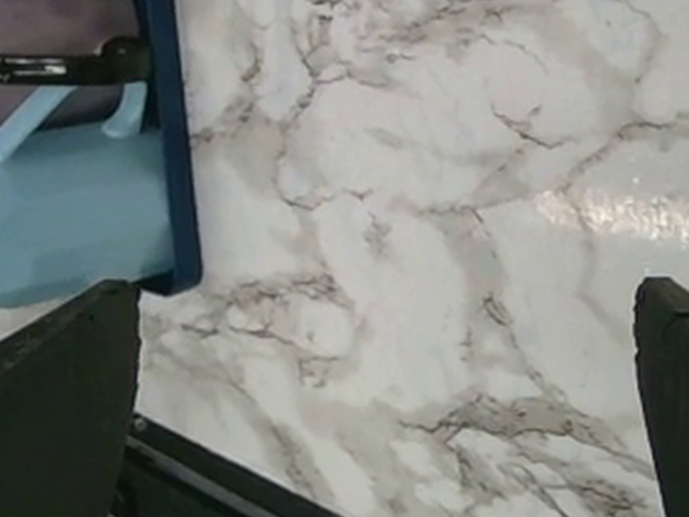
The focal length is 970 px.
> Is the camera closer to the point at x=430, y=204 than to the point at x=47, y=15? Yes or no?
Yes.
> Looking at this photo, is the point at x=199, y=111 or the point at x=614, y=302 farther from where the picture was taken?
The point at x=199, y=111 sits farther back.
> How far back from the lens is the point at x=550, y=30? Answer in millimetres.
Roughly 307 millimeters.
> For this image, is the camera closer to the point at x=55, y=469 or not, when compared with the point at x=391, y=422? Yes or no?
Yes.
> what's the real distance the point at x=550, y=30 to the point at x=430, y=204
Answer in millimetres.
My estimate is 87 millimeters.
